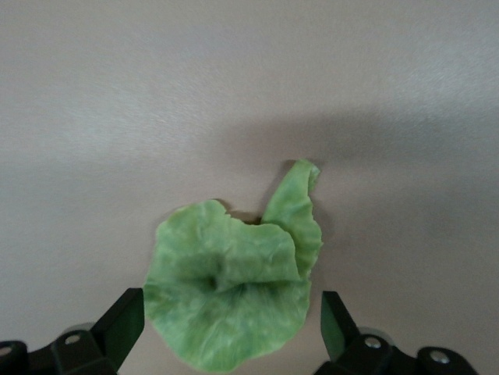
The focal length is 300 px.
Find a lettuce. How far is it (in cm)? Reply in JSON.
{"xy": [235, 290], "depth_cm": 19.3}
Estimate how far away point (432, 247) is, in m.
0.186
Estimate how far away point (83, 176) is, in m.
0.185
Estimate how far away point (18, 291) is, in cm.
20.2
